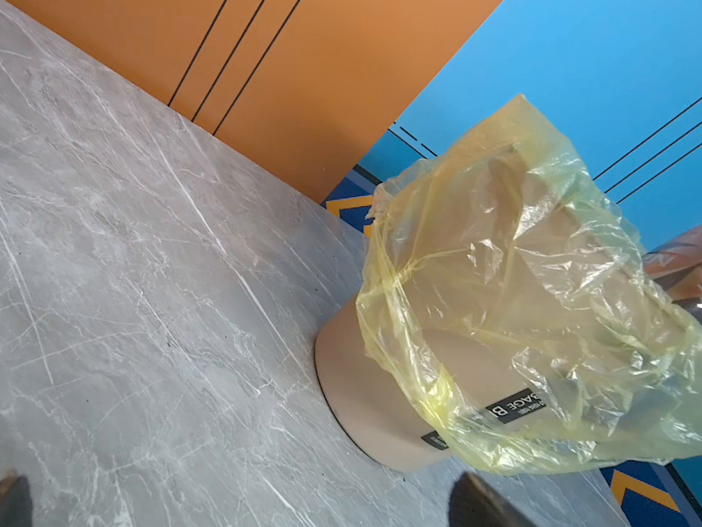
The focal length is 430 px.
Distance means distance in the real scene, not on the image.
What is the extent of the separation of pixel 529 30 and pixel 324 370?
47.4 centimetres

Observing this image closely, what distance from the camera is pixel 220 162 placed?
549mm

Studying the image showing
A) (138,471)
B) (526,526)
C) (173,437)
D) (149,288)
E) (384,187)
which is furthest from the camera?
(384,187)

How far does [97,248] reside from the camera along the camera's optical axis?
1.056 feet

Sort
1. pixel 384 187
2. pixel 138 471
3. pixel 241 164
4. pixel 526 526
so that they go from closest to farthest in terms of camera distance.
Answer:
pixel 526 526, pixel 138 471, pixel 384 187, pixel 241 164

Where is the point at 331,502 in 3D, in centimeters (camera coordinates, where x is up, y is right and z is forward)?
(-17.8, -1.9, 35.8)

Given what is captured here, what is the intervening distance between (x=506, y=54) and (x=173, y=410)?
574mm

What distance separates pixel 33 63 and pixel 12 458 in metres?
0.390

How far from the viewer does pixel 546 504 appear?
61.9cm

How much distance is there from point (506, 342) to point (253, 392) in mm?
194

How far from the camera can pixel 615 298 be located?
283mm

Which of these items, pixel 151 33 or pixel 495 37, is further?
pixel 495 37

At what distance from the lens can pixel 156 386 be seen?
0.966ft

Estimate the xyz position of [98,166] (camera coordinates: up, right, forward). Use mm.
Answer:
(89, -246, 379)

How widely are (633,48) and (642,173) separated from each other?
20.6cm

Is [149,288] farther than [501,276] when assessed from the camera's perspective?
Yes

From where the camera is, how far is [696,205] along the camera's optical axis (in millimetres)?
856

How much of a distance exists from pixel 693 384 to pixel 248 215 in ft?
1.315

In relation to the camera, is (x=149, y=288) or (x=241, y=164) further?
(x=241, y=164)

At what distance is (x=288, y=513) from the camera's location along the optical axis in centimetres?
32.2

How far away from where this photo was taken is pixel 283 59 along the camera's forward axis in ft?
1.818

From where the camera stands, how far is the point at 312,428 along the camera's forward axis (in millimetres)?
391

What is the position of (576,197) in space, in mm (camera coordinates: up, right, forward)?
(37, 124, 293)
